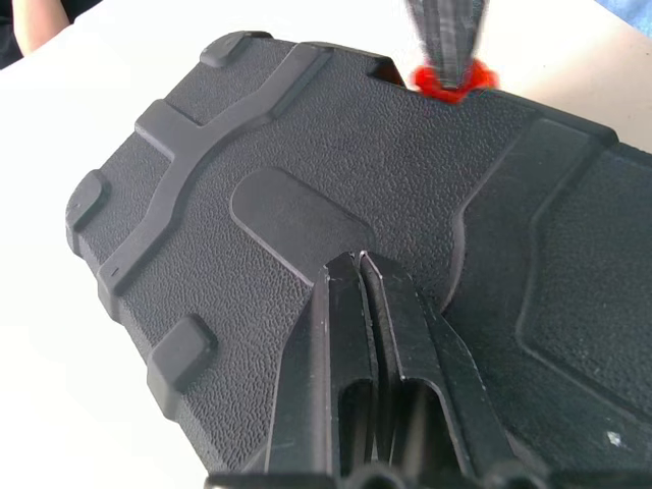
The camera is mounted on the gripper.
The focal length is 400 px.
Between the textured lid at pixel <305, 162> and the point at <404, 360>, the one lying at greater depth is the textured lid at pixel <305, 162>.
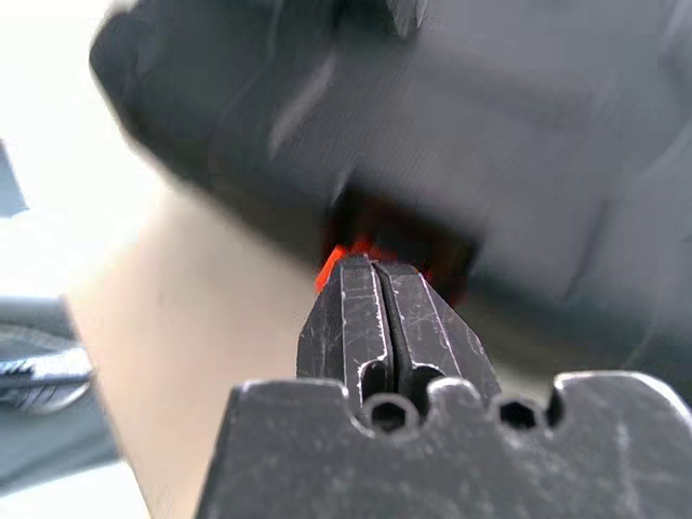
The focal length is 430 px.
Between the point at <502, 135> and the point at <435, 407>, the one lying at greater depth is the point at <502, 135>.
